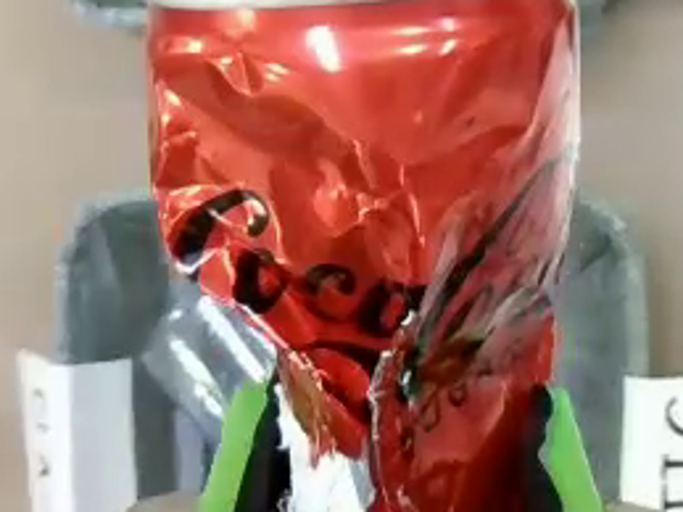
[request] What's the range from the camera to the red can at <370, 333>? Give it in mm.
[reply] about 106 mm
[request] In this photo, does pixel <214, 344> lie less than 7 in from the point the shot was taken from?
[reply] no
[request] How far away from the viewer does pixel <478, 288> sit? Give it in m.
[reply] about 0.109 m
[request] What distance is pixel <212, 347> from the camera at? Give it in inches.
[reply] about 17.0 in
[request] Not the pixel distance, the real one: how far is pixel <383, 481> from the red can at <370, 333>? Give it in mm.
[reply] about 24 mm
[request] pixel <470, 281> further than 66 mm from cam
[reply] yes
